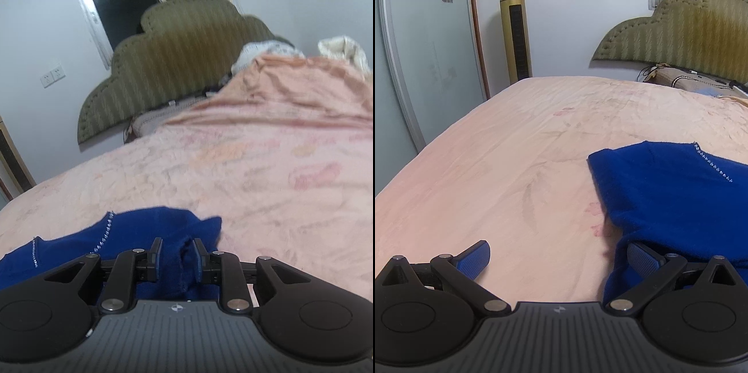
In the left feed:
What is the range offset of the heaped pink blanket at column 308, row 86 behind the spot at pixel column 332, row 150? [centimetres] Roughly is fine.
20

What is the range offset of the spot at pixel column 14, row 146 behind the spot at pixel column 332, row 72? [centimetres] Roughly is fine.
55

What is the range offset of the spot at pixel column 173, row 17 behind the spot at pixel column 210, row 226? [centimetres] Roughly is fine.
97

